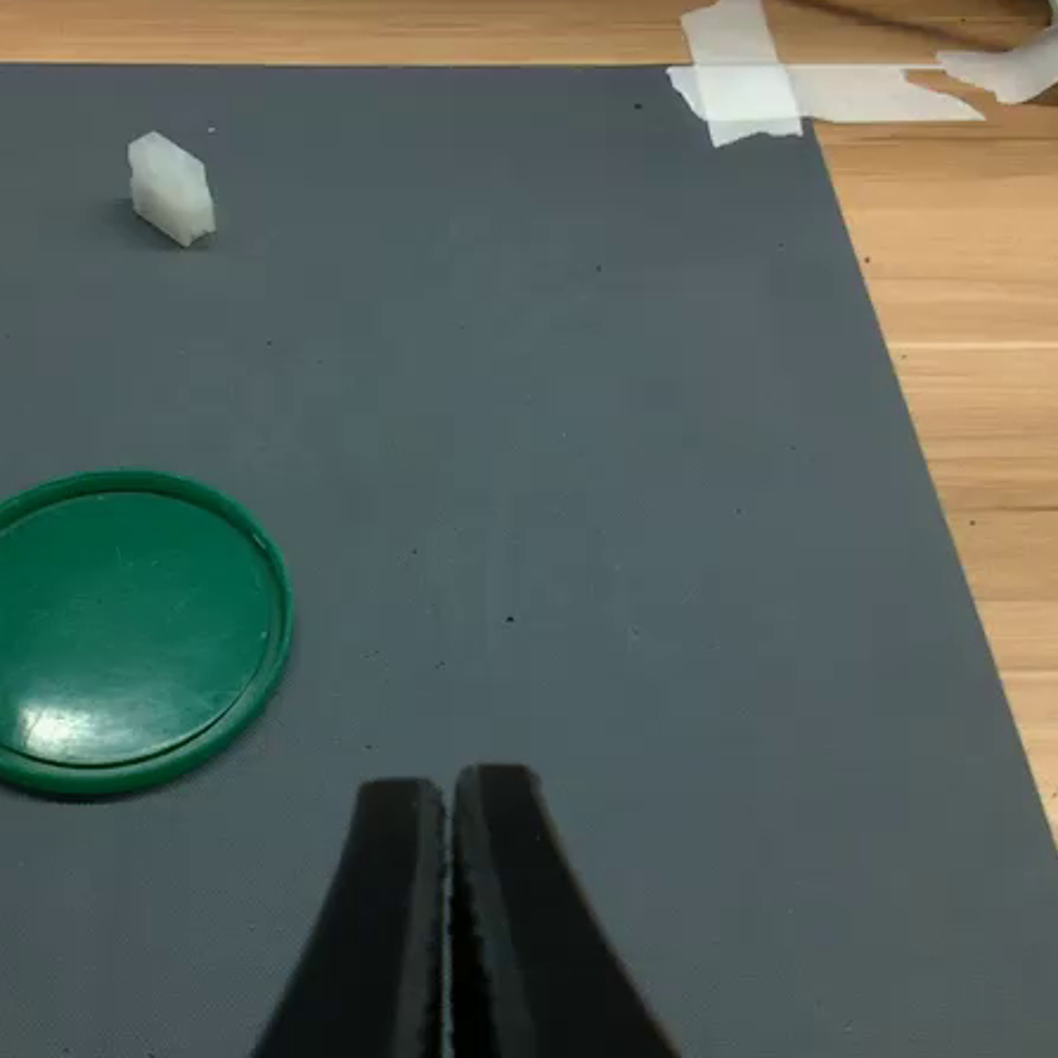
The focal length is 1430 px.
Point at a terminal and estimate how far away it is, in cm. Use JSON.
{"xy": [169, 188], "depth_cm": 41.6}
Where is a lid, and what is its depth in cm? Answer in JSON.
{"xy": [100, 628], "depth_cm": 32.9}
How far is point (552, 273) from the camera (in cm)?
40.7
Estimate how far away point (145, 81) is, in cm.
46.7
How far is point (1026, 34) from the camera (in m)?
0.47
